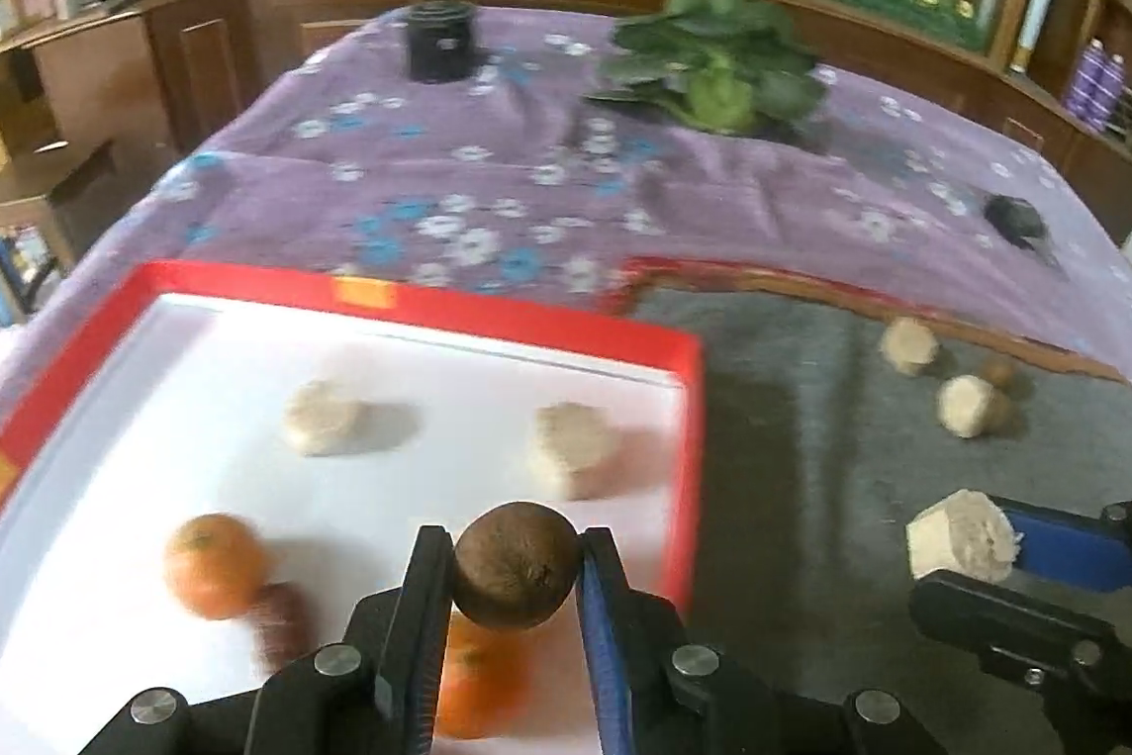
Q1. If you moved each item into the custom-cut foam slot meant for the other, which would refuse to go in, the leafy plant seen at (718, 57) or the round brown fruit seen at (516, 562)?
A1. the leafy plant

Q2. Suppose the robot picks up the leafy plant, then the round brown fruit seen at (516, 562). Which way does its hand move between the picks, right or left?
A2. left

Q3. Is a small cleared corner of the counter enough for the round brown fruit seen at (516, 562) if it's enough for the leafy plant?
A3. yes

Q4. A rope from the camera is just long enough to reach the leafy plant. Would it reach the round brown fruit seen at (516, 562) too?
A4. yes

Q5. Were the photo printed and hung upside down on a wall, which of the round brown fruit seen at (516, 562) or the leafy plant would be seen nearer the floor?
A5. the leafy plant

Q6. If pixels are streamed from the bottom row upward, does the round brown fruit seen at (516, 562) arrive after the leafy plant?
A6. no

